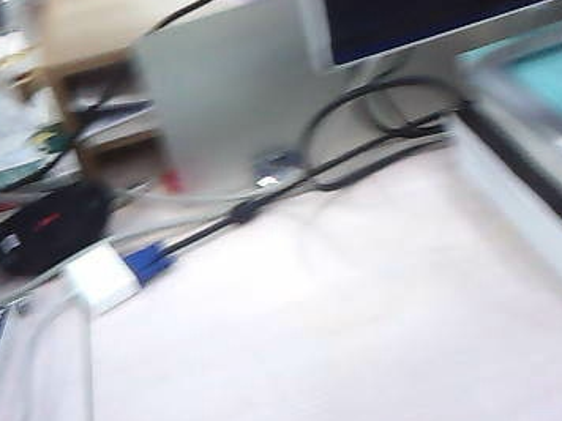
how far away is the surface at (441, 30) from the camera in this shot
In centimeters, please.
40.6 centimeters, roughly.
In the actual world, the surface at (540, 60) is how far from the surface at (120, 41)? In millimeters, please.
Roughly 339 millimeters.
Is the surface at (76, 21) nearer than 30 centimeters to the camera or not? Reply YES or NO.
NO.
